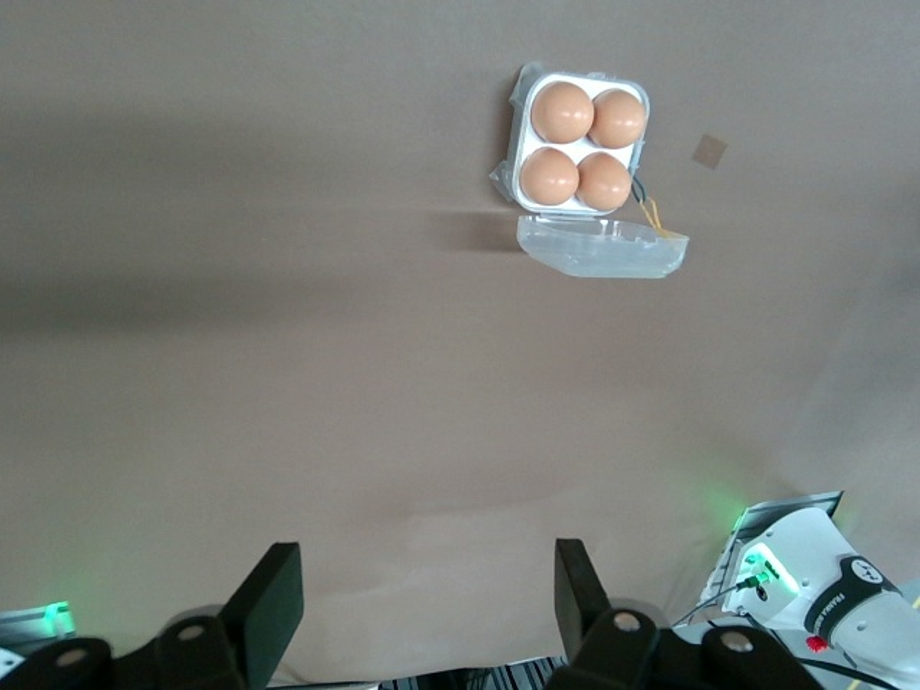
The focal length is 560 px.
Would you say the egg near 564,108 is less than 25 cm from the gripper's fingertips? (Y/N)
N
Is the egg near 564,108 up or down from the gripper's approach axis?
up
